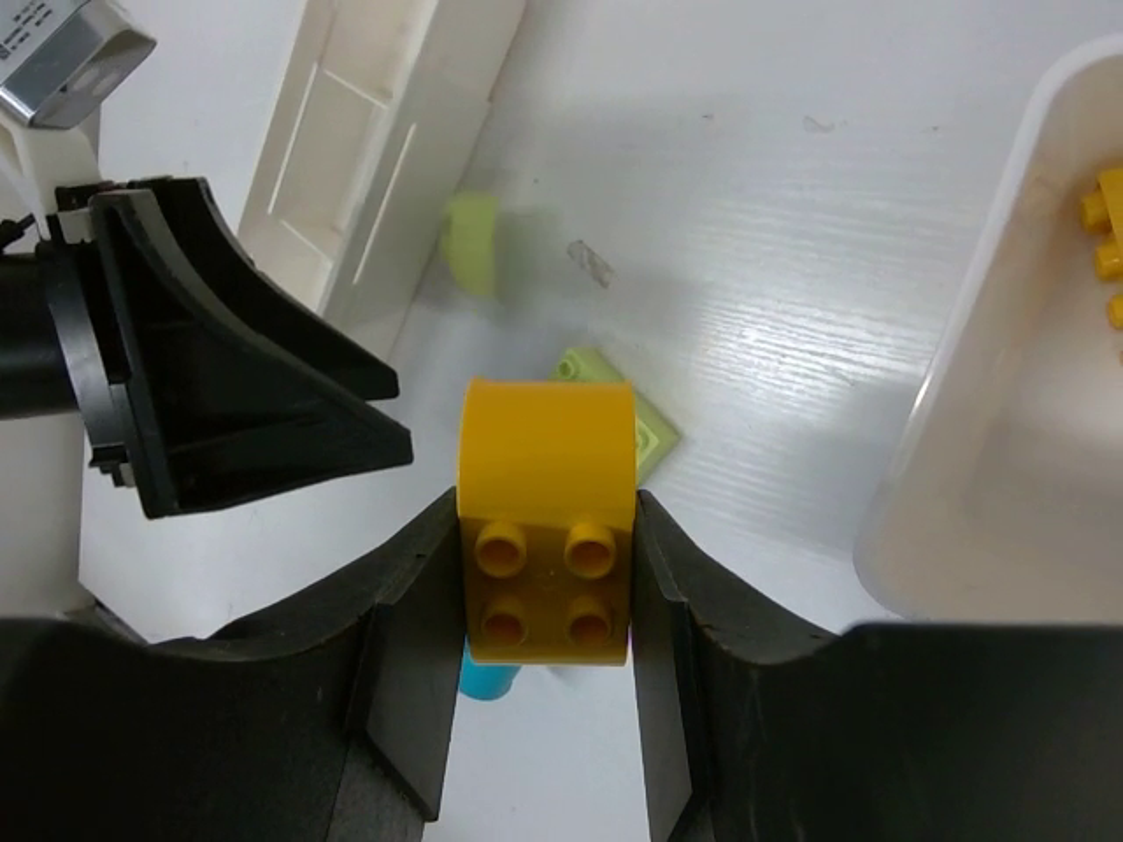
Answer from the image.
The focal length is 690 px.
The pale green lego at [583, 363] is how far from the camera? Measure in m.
Somewhere near 0.316 m.
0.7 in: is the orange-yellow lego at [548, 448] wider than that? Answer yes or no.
yes
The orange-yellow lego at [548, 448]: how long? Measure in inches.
I'd guess 2.1 in.
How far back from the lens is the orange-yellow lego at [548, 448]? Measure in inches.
Roughly 4.8 in.
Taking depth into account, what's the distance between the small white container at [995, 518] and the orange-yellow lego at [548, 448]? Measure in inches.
It comes to 7.7 in.
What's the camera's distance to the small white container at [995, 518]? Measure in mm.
Maybe 241 mm.
